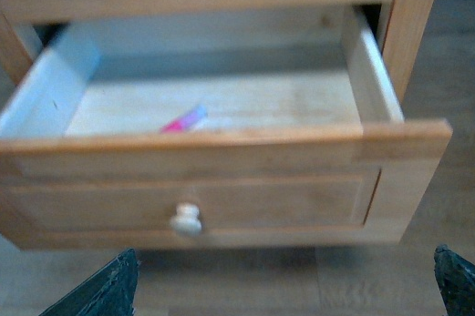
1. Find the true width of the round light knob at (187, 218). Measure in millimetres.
23
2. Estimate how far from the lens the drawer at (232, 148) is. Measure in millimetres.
252
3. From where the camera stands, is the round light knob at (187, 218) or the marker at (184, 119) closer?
round light knob
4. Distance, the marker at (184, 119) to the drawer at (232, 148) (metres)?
0.16
